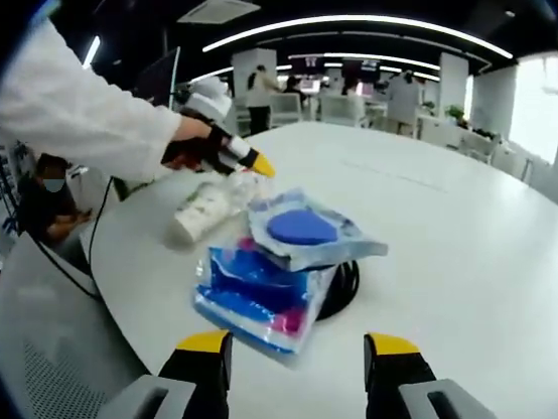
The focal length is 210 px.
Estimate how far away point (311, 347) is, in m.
0.173
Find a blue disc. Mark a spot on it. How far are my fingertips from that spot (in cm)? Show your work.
Where the fingertips would meet: pixel (311, 320), depth ≈ 12.8 cm
Blue disc: pixel (301, 228), depth ≈ 25.1 cm
Ahead = object depth - fingertip depth = 25.1 - 12.8 = 12.3 cm
Right of the fingertips ≈ -0.2 cm
Down from the fingertips ≈ -6.2 cm
Total distance = sqrt(ahead^2 + right^2 + down^2) = sqrt(12.3^2 + (-0.2)^2 + (-6.2)^2) = 13.8 cm
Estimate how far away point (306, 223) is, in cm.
26.7
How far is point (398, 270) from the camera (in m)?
0.240
